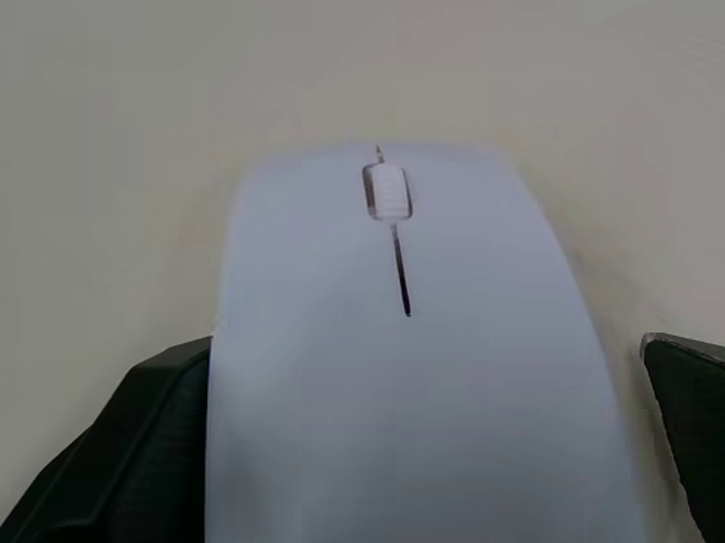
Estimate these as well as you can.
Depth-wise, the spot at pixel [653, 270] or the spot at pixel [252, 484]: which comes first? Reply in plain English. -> The spot at pixel [252, 484] is nearer the lens.
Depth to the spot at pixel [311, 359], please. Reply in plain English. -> It's 77 millimetres away.
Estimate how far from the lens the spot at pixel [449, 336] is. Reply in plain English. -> Roughly 80 millimetres from the viewpoint.
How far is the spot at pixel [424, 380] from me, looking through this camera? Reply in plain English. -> Estimated at 75 millimetres.
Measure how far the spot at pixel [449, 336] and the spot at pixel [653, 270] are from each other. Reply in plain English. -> It's about 60 millimetres.
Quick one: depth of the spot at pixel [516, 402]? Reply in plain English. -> Estimated at 74 millimetres.
